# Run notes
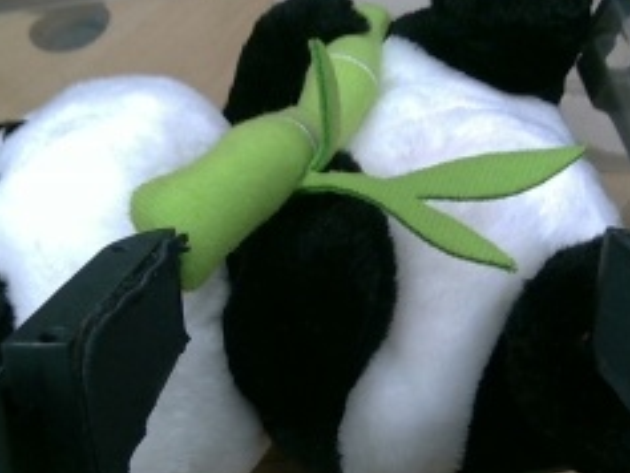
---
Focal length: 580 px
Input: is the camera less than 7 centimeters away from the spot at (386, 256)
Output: No
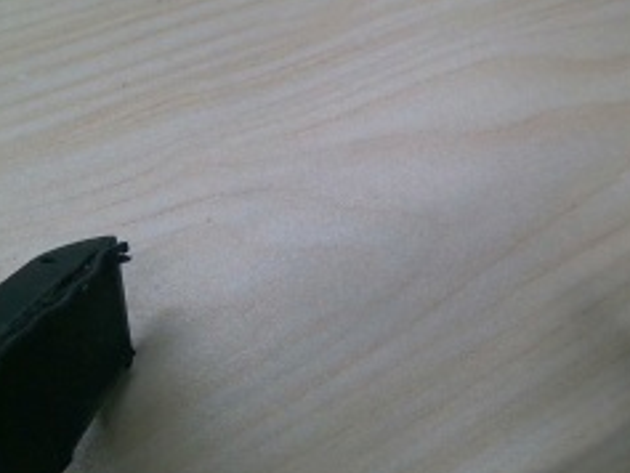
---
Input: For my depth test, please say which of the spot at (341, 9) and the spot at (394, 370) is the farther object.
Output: The spot at (341, 9)
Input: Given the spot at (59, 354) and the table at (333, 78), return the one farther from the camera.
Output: The table at (333, 78)
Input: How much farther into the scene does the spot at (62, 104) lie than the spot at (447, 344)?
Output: About 2.6 centimeters
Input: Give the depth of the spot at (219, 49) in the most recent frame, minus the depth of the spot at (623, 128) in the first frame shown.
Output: -3.1 centimeters
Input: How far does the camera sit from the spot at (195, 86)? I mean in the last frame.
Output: About 12.6 centimeters
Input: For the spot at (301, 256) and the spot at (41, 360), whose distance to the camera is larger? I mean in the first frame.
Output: The spot at (301, 256)
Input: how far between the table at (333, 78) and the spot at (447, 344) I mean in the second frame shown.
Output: About 6.3 centimeters
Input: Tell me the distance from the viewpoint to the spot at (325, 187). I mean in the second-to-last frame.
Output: About 13.3 centimeters
